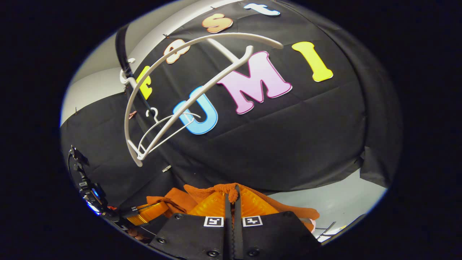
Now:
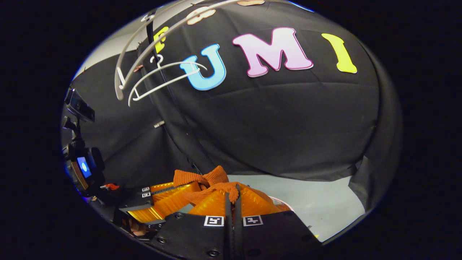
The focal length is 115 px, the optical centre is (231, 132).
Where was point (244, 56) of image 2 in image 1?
[229, 94]
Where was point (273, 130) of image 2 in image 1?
[273, 155]
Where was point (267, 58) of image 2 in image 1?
[250, 92]
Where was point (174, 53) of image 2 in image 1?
[164, 100]
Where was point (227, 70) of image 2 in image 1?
[218, 111]
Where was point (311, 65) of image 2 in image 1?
[290, 87]
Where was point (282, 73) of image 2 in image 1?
[266, 103]
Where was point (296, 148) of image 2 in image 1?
[299, 163]
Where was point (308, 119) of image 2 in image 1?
[301, 137]
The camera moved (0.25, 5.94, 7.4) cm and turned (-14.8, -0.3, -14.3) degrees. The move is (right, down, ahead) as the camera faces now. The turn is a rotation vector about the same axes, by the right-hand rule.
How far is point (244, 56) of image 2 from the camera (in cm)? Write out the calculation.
Match in image 1: (229, 94)
Lens distortion: too large to triangulate
Depth by eye ≈ 46.1 cm
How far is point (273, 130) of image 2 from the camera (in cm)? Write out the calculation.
Match in image 1: (273, 155)
Lens distortion: small
With the camera's turn undone = (273, 155) rotated by (14.8, 0.3, 14.3) degrees = (269, 135)
Parallax in y = 135 − 130 = 5 px, too small to triangulate
Depth by eye ≈ 64.9 cm
